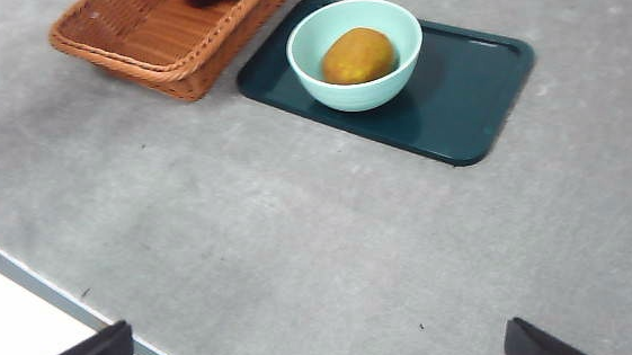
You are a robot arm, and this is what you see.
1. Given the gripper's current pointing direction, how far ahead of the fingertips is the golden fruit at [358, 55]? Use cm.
Ignoring sideways offset, the golden fruit at [358, 55] is ahead of the fingertips along the gripper's pointing direction by 37.5 cm.
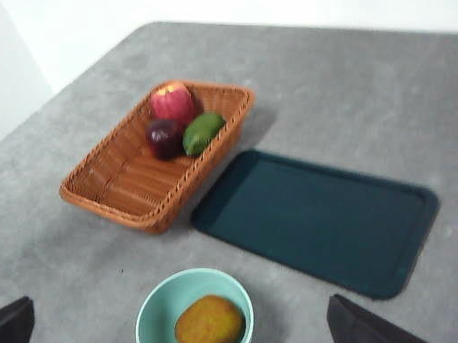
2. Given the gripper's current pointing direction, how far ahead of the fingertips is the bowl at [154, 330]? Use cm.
Ignoring sideways offset, the bowl at [154, 330] is ahead of the fingertips along the gripper's pointing direction by 25.1 cm.
